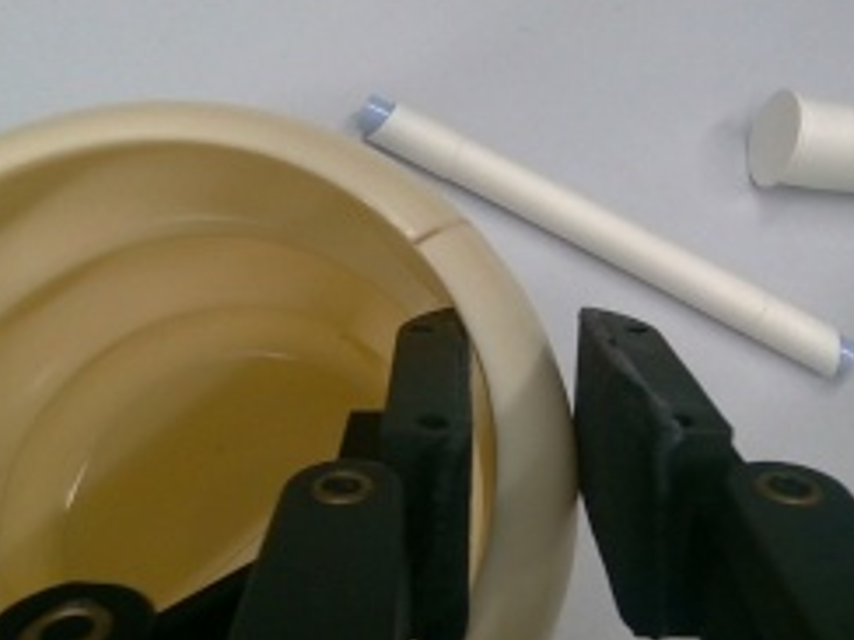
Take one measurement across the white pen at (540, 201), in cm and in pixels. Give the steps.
Physical size: about 14.5 cm
Edge pixels: (362, 110), (853, 363)
Apparent size = sqrt((853 - 362)^2 + (363 - 110)^2) = 552 px
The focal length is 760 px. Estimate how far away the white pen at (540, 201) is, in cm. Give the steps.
Depth = focal length * physical size / apparent size = 760 * 14.5 / 552 = 20.0 cm
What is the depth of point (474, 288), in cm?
9.1
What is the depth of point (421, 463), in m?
0.074
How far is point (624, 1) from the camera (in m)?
0.233
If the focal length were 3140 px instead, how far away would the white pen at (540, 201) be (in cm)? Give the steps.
Depth = focal length * physical size / apparent size = 3140 * 14.5 / 552 = 82.5 cm
